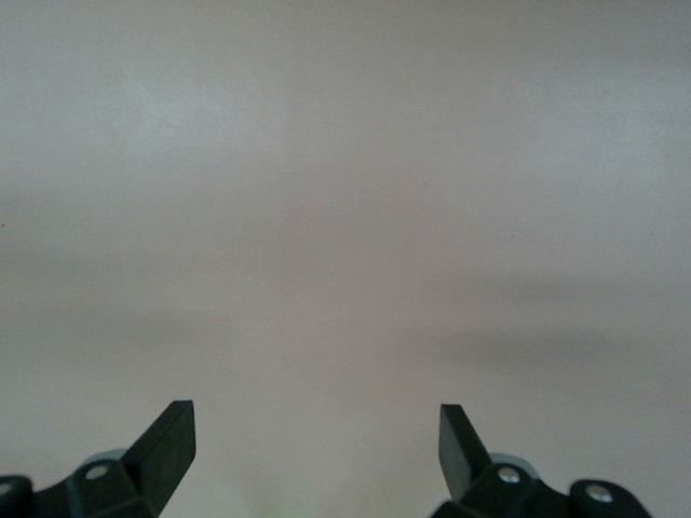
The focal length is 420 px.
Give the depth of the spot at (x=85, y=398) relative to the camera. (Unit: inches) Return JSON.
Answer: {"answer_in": 23.6}
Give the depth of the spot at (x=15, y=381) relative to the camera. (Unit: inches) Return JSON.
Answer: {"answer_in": 23.6}
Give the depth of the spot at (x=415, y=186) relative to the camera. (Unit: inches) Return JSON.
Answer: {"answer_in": 20.5}
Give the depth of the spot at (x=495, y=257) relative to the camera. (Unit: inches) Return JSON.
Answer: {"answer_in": 20.9}
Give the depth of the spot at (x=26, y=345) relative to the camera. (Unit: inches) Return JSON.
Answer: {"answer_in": 23.1}
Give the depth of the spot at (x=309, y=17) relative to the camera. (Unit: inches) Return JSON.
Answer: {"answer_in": 19.2}
